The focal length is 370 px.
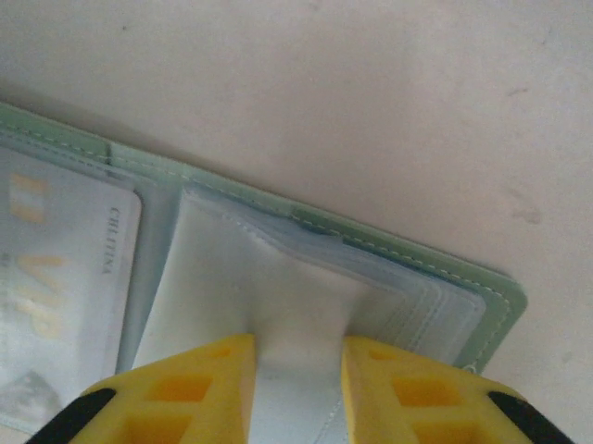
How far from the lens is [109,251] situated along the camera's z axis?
0.307 ft

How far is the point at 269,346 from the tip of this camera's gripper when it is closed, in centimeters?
0.9

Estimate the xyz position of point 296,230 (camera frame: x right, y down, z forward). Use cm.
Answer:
(0.0, 0.2, 8.6)

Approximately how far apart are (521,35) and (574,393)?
0.09 m

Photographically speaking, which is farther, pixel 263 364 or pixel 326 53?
pixel 263 364

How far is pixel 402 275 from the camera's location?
87 millimetres

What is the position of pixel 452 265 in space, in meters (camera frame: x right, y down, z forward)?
(0.037, 0.010, 0.086)

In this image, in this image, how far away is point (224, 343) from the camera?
0.08 meters

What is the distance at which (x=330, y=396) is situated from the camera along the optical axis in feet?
0.33

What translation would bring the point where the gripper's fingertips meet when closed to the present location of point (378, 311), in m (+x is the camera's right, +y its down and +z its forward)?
(0.019, -0.011, -0.003)

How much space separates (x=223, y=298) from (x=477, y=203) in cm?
6.5

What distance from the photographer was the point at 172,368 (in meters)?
0.07

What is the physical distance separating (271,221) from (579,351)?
0.275ft

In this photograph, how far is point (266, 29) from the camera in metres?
0.07

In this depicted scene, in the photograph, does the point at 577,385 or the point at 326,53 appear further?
the point at 577,385

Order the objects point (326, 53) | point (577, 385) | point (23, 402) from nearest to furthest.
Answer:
point (326, 53)
point (577, 385)
point (23, 402)

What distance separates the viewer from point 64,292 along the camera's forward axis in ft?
0.33

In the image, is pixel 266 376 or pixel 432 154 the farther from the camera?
pixel 266 376

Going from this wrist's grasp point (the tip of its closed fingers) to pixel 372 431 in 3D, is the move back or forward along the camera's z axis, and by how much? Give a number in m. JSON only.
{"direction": "back", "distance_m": 0.031}

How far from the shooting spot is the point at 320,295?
0.09 m

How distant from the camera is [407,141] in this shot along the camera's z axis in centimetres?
7.8

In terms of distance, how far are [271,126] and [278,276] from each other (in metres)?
0.04

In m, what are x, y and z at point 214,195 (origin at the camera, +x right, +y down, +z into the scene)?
(-0.019, -0.006, 0.085)

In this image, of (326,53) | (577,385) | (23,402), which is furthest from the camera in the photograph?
(23,402)

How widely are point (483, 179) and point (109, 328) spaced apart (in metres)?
0.10

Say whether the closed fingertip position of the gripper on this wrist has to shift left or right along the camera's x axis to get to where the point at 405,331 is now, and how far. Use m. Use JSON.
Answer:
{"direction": "right", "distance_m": 0.027}

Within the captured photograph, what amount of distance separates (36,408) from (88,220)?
7.6 cm
